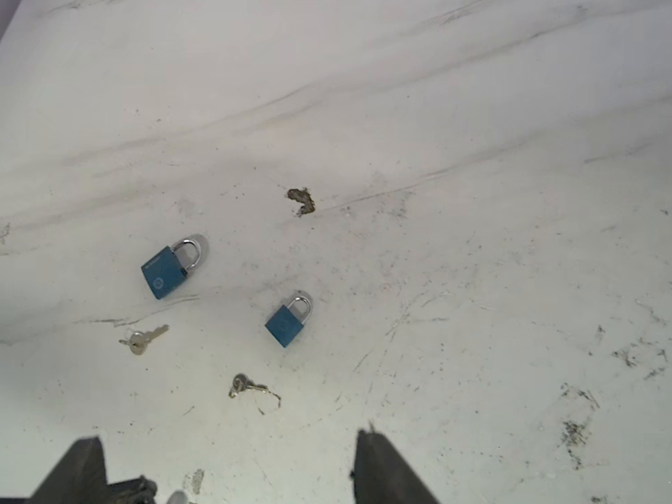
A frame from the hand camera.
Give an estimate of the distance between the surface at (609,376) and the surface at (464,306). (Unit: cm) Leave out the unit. 9.5
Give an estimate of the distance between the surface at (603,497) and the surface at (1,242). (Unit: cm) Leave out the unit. 59.2
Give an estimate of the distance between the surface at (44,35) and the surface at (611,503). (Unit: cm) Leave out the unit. 74.6
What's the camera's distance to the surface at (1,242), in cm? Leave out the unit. 47.2
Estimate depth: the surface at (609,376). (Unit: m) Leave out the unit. 0.379
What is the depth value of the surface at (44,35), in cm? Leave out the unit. 54.7
